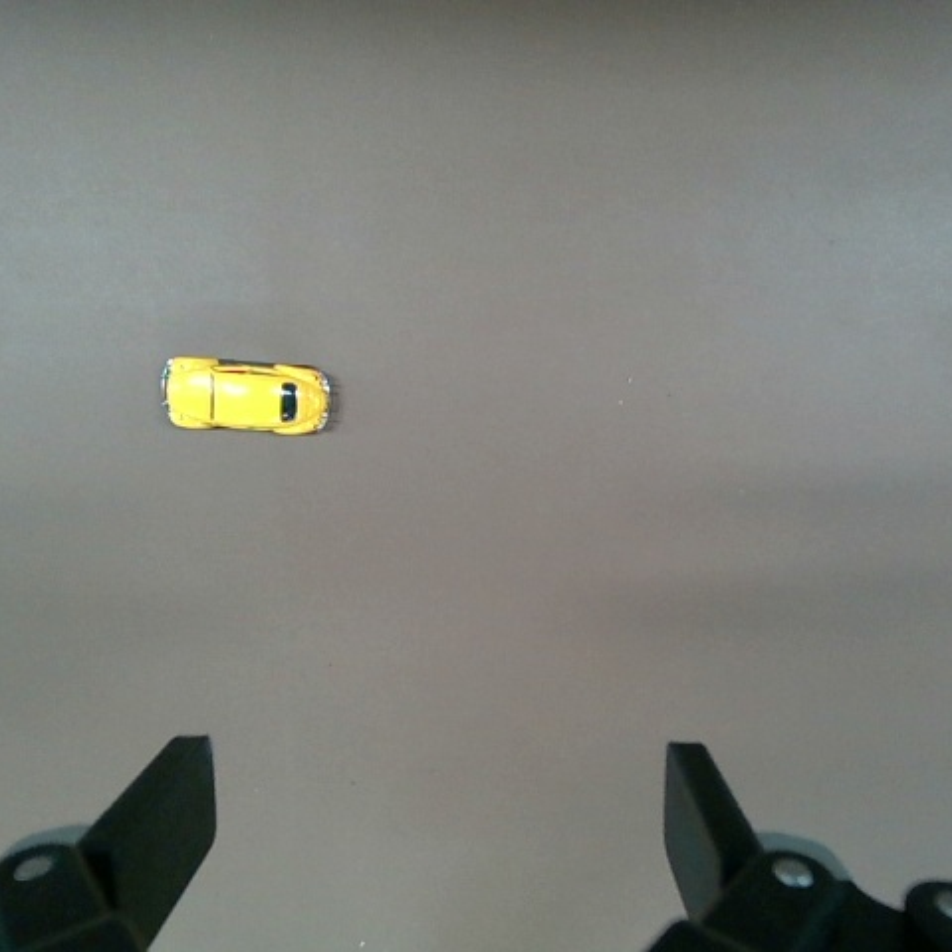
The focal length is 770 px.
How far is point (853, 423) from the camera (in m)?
0.539
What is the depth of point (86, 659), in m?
0.557
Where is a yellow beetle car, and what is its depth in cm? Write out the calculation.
Position in the image: (207, 391)
Opposite edges: (160, 390), (330, 400)
Size in pixels = √((330 - 160)² + (400 - 390)²) = 170 px
Real size ≈ 11.0 cm
Depth = focal length × real size / size in pixels = 770 × 11.0 / 170 = 49.8 cm
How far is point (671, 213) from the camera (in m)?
0.514
